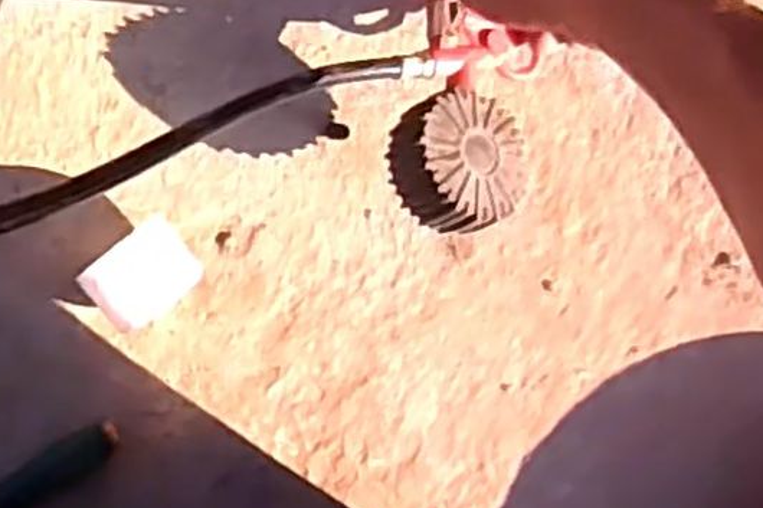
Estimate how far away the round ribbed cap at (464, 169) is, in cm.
52.5
